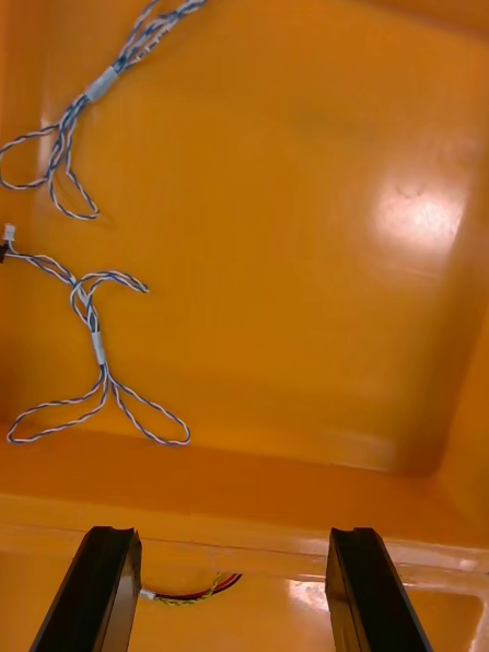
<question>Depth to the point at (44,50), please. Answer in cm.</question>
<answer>21.6 cm</answer>
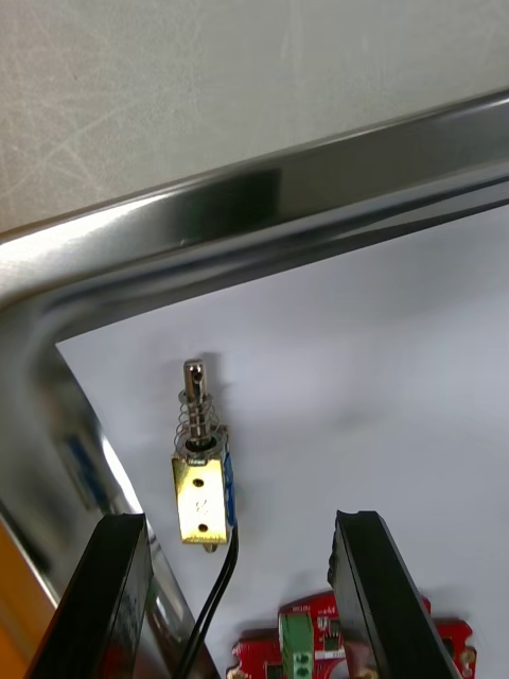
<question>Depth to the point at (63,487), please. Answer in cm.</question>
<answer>11.0 cm</answer>
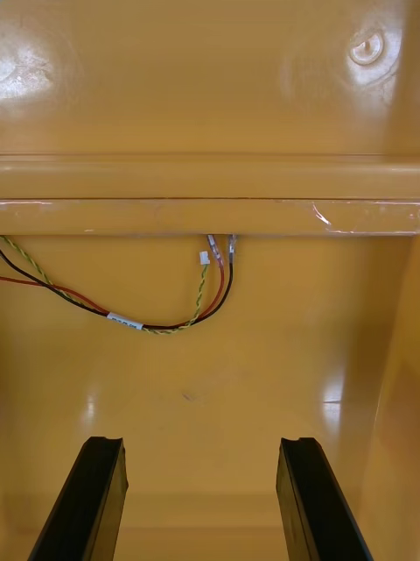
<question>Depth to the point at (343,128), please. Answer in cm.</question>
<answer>19.9 cm</answer>
